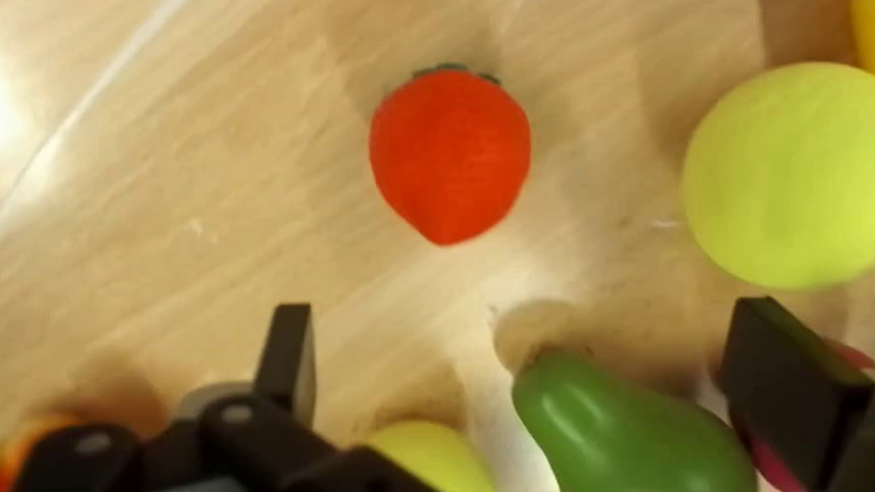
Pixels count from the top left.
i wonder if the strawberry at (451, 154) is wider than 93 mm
no
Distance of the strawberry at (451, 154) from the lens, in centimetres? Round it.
19 cm
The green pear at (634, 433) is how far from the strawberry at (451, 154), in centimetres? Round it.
11 cm
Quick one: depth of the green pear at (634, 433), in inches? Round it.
9 in
